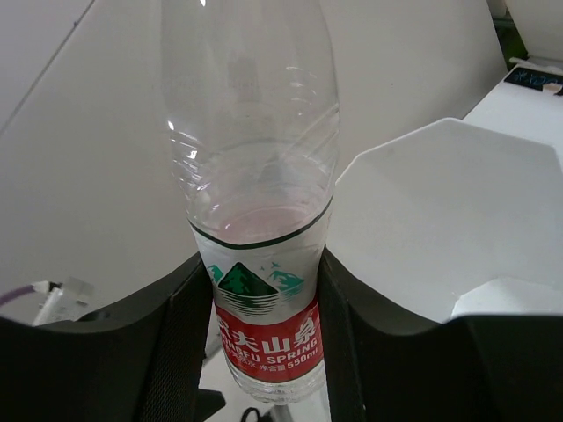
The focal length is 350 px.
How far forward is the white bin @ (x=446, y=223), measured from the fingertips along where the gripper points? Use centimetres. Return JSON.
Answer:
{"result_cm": 14.9}
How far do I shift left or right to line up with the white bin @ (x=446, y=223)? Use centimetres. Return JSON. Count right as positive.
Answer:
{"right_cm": 18.5}
